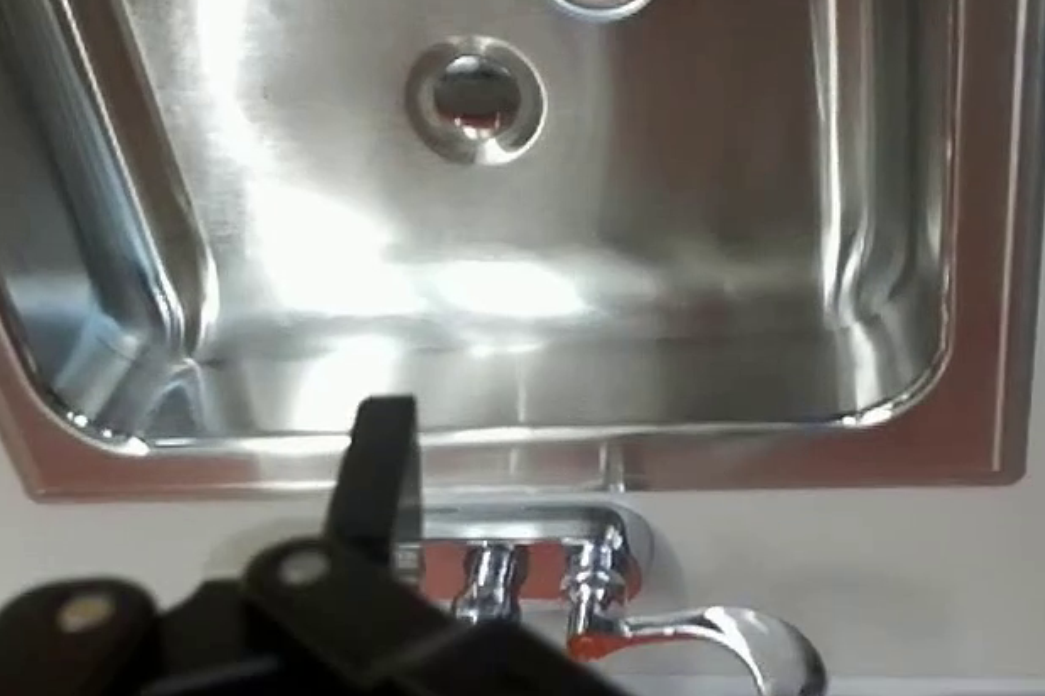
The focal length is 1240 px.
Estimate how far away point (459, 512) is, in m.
0.601
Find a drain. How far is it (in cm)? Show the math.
Location: (474, 93)
Edges: (406, 101), (543, 101)
Span in pixels = 543 − 406 = 137 px
Real span ≈ 6.6 cm
Distance from the camera = focal length × real span ÷ span in pixels = 1240 × 6.6 ÷ 137 = 59.7 cm
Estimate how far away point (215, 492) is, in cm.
60.6
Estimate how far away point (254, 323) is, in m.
0.658
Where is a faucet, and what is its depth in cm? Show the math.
Location: (548, 553)
Edges: (604, 656), (634, 514)
Span in pixels = √((634 − 604)² + (656 − 514)²) = 145 px
Real span ≈ 6.8 cm
Distance from the camera = focal length × real span ÷ span in pixels = 1240 × 6.8 ÷ 145 = 58.2 cm
